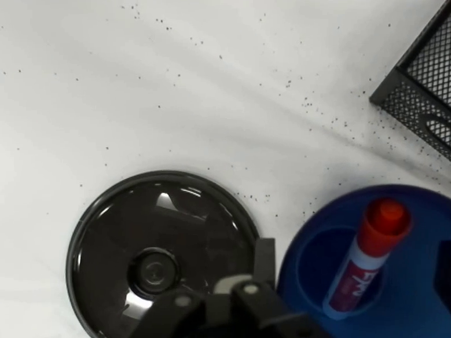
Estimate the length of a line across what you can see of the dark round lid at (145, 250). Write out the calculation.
Physical size ≈ 11.6 cm
Opposite edges: (68, 296), (234, 198)
Size in the image = √((234 - 68)² + (296 - 198)²) = 193 px
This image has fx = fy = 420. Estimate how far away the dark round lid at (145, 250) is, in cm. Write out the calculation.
Depth = focal length × physical size / size in the image = 420 × 11.6 / 193 = 25.2 cm
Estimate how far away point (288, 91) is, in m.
0.268
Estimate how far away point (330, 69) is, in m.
0.268
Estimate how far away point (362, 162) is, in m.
0.267
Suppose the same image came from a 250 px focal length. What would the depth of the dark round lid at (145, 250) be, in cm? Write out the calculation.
Depth = focal length × physical size / size in the image = 250 × 11.6 / 193 = 15.0 cm
